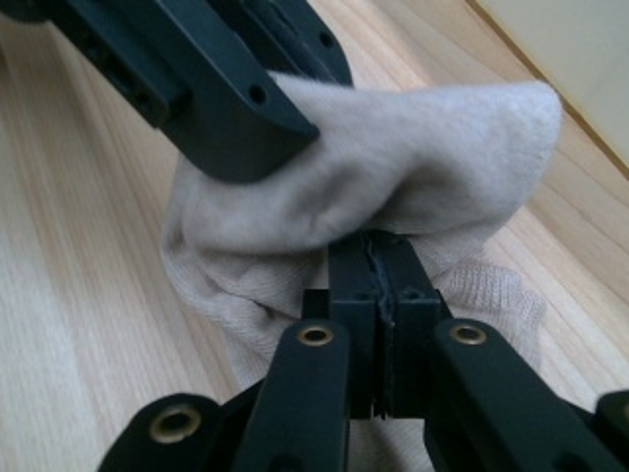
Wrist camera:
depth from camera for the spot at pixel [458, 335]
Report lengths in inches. approximately 2.6 inches
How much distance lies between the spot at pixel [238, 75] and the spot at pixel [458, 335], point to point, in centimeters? approximately 5.2 centimeters
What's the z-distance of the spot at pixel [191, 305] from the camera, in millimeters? approximately 112 millimeters
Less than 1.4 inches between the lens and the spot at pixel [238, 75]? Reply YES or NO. NO
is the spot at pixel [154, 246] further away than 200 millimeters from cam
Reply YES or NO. NO
